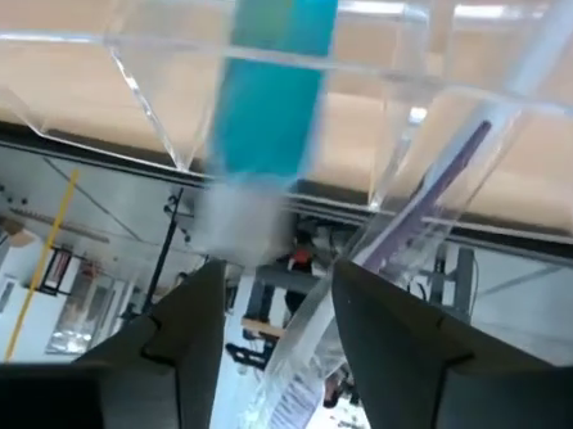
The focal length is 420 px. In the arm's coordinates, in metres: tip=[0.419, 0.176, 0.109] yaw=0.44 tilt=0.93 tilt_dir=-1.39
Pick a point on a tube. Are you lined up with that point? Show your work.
Tube: at (276, 82)
Going straight down, the gripper lands at: (314, 156)
Gap right in the picture ≈ -0.017 m
Gap up in the picture ≈ 0.006 m
Picture right, in the arm's axes = (cos(yaw), sin(yaw)) = (cos(0.44), sin(0.44)) = (0.905, 0.426)
Picture up, in the arm's axes = (-sin(yaw), cos(yaw)) = (-0.426, 0.905)
Move = gap right × picture right + gap up × picture up = -0.017 × (0.905, 0.426) + 0.006 × (-0.426, 0.905) = (-0.018, -0.002) m
New position = tip + move = (0.419, 0.176) + (-0.018, -0.002) = (0.401, 0.174) m
Distance to move = √((-0.018)² + (-0.002)²) = 0.018 m
Lined up (within 0.02 m)? 0.018 < 0.02, so yes
